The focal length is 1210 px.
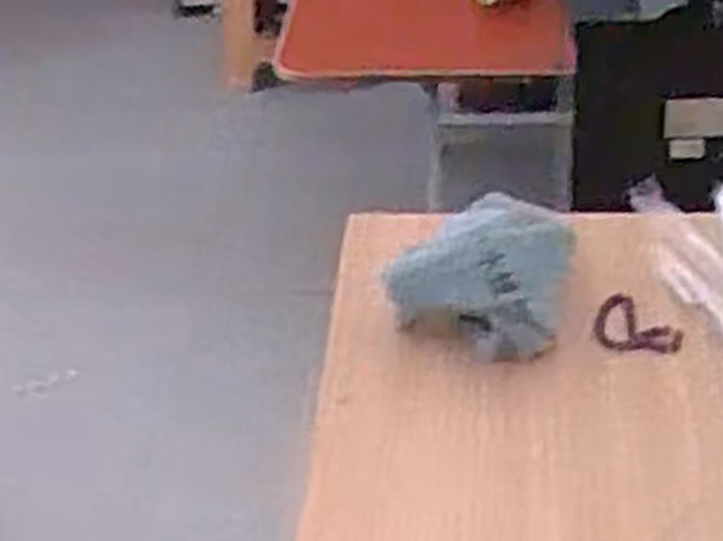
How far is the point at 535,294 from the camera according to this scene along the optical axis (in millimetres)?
698

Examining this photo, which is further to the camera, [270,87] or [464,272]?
[270,87]

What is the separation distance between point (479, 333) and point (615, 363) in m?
0.08

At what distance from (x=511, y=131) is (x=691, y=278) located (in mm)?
1461

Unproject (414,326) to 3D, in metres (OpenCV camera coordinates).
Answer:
(0.032, 0.033, 0.708)

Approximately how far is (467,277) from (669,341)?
129 mm

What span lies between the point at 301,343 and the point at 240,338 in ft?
0.48

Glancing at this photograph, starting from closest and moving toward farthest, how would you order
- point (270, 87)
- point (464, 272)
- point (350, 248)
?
point (464, 272) → point (350, 248) → point (270, 87)

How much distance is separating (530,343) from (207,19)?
6.667 ft

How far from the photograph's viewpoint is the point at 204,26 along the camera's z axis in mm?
2597

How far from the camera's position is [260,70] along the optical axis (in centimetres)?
243.6

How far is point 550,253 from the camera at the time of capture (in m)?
0.71

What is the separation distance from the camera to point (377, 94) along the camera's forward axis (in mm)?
2261

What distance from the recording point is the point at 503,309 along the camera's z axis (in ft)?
2.29

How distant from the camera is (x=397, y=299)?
705mm

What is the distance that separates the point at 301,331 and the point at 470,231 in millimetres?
1331

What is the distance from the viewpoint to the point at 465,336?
70.3cm

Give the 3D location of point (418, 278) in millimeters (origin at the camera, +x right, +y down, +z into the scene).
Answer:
(33, 5, 703)

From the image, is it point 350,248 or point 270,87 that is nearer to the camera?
point 350,248

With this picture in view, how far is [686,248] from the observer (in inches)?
29.62

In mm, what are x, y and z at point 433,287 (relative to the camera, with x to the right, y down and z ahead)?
(42, 10, 701)

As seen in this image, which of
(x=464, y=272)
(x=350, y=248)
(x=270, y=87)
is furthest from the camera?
(x=270, y=87)
